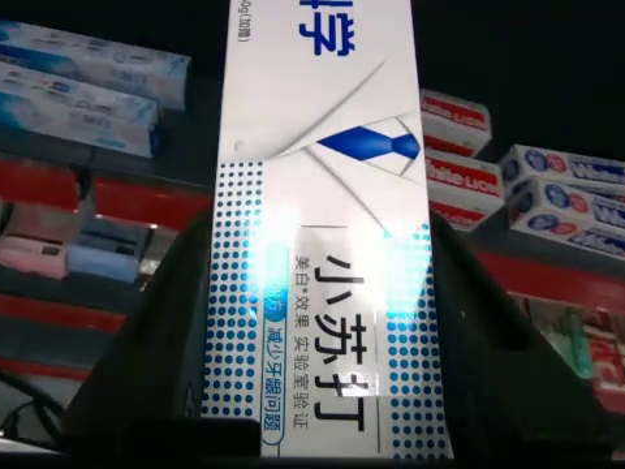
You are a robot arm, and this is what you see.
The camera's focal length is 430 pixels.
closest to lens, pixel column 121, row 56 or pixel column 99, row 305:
Pixel column 121, row 56
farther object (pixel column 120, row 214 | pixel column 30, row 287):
Pixel column 30, row 287
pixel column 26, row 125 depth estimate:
342 mm
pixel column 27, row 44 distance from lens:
345 mm
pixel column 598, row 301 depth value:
463 mm
